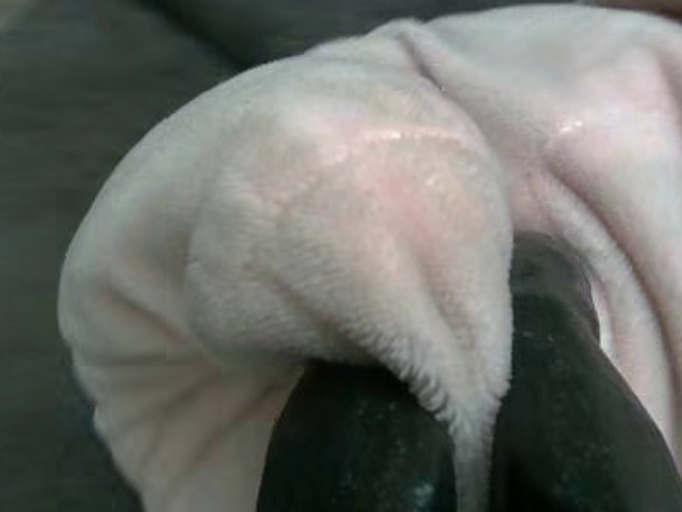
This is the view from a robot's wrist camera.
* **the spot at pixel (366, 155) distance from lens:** 6 cm
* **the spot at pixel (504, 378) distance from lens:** 6 cm
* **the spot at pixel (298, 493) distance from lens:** 6 cm
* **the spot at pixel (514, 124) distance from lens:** 10 cm
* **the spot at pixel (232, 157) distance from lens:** 7 cm
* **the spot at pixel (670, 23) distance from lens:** 11 cm
